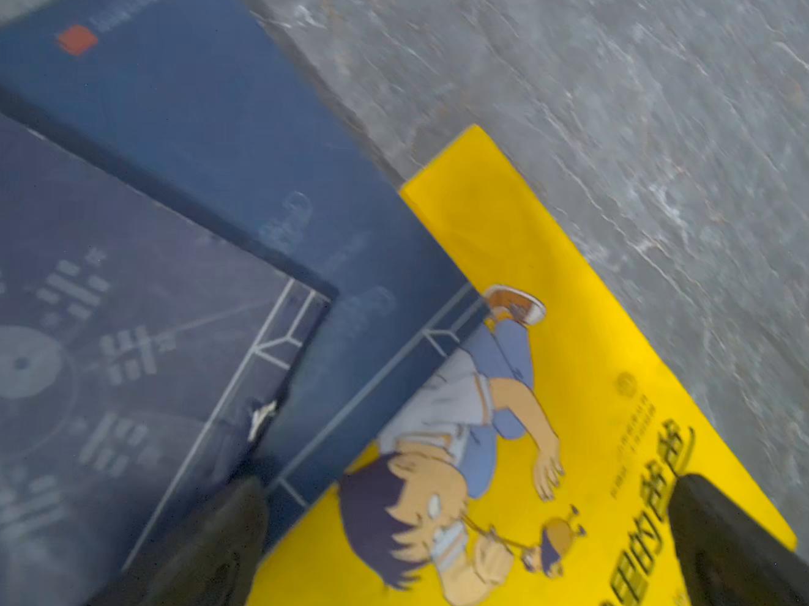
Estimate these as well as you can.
Which way in the image should the gripper move, vertically, to back off from the yellow book at 489,527? Reply with up or down.
up

Seen in this image, does the navy book at 142,71 lie left or right of the gripper?
left

Say right or left: which way should the cover at 81,341 move to be centred horizontally in this photo?
right

does moving the yellow book at 489,527 to the cover at 81,341 mean bringing it closer to the camera or farther from the camera?
closer

Which 3D move takes the yellow book at 489,527 to the navy book at 142,71, stated as camera left/right, up/down and forward/back distances? (in centimeters) Count right and down and forward as positive.
(-8.6, -12.2, -3.4)

